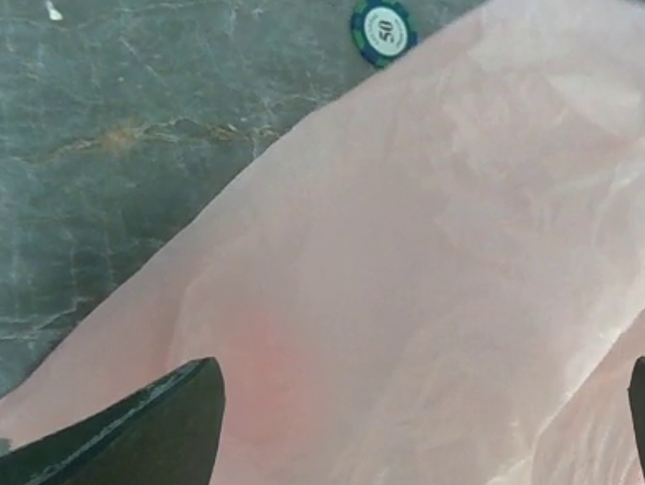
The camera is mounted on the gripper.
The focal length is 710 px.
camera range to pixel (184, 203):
33.8 centimetres
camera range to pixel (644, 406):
12.9 centimetres
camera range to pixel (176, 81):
34.2 centimetres
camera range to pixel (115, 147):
32.8 centimetres
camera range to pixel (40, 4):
32.2 centimetres
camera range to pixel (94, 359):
30.7 centimetres
